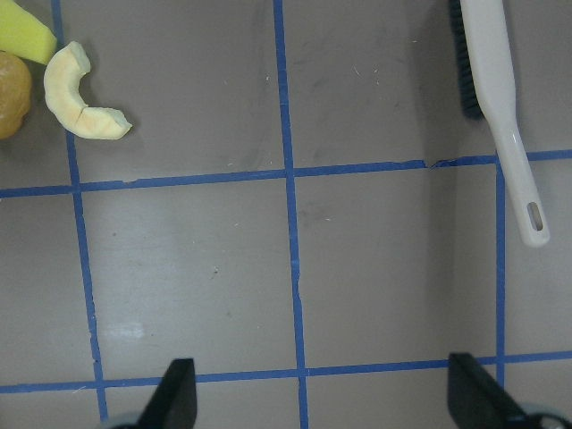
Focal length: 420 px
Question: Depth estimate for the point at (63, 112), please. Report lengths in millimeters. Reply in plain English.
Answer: The point at (63, 112) sits 435 millimetres from the camera.

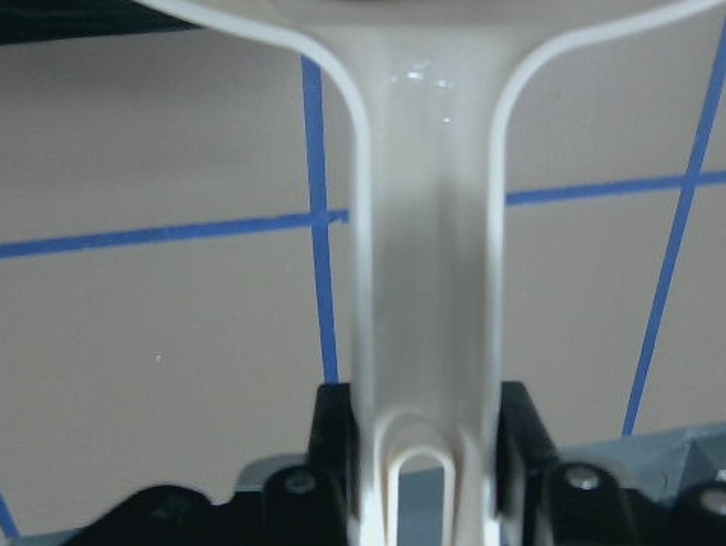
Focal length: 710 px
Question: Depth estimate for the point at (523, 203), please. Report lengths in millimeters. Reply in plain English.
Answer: The point at (523, 203) sits 435 millimetres from the camera.

